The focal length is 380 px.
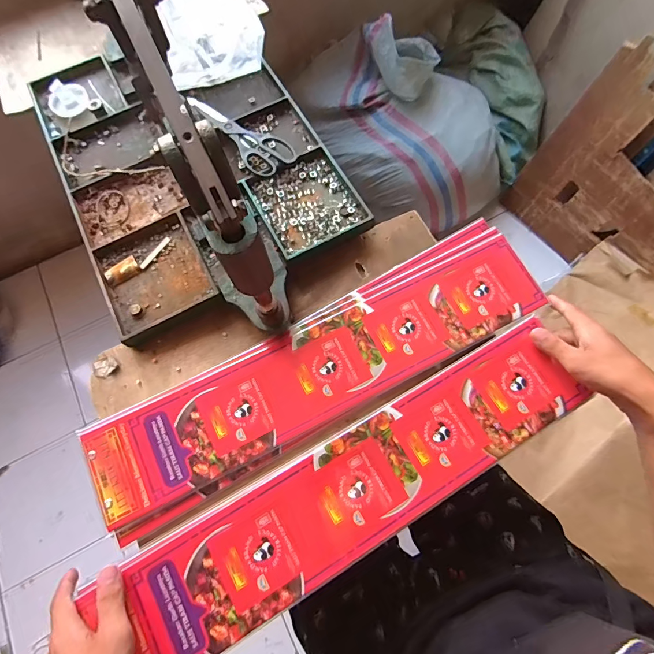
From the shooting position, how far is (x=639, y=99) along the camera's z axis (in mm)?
1025

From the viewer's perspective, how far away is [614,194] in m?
1.145

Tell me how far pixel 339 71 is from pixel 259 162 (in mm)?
858

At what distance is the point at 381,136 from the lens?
1.134m

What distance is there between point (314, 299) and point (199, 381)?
177 millimetres

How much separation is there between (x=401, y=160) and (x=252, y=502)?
1.040 meters

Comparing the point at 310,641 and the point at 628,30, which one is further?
the point at 628,30

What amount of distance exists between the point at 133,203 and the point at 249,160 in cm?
17.9

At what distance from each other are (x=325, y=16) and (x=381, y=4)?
21.2 centimetres

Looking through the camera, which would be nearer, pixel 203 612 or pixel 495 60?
pixel 203 612

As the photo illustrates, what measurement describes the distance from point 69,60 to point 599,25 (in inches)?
55.45

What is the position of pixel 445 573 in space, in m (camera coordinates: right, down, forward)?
(0.142, 0.298, 0.463)

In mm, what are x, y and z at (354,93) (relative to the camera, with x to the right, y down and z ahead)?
(82, -697, 1146)

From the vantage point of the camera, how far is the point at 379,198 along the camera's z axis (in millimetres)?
1207

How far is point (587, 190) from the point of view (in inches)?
46.92

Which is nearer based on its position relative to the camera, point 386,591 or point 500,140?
point 386,591

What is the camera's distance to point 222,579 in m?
0.377

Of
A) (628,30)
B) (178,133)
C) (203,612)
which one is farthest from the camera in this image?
(628,30)

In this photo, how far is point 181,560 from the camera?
38.0cm

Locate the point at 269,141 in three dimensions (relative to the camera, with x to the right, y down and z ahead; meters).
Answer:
(-0.084, -0.271, 0.561)

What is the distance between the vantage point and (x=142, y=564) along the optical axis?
1.237 feet

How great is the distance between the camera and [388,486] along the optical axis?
16.07 inches

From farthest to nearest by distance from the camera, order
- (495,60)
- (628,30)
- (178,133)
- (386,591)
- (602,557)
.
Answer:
1. (495,60)
2. (628,30)
3. (602,557)
4. (386,591)
5. (178,133)
